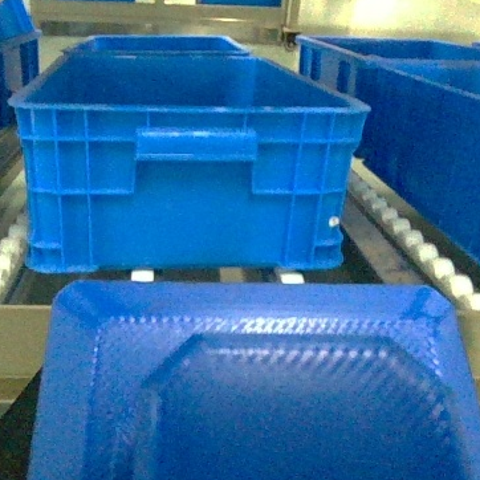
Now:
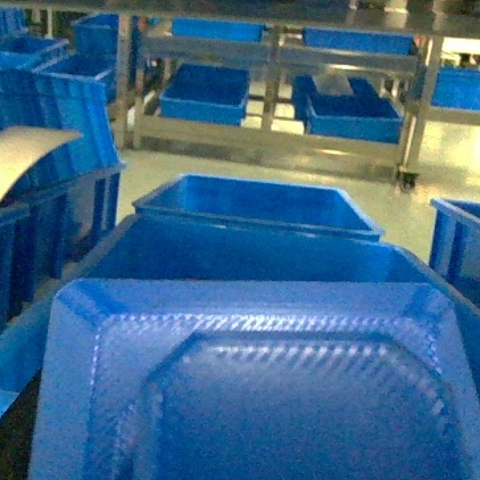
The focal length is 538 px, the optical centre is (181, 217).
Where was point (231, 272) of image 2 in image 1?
[144, 93]
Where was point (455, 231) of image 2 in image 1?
[312, 57]
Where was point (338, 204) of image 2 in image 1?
[224, 47]
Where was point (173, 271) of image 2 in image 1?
[100, 97]
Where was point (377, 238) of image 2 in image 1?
[248, 54]
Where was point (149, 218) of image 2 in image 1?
[75, 57]
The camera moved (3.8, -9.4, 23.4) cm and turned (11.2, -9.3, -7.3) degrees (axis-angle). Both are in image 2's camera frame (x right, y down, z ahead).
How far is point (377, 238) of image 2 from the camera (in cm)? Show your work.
Same point in image 1: (248, 54)
Lens distortion: small
Without the rotation = (248, 54) rotated by (-11.2, 9.3, 7.3) degrees = (349, 175)
Disparity in y = 175 - 238 = -63 px
Pixels from centre = 175 - 217 = -42 px
Depth = (focal length · move down - pixels from centre · move ahead) / disparity = (538 · (-9.4) - (-42) · 23.4) / (-63) = (-5057.2 - (-982.8)) / (-63) = -4074.4 / (-63) = 64.7 cm
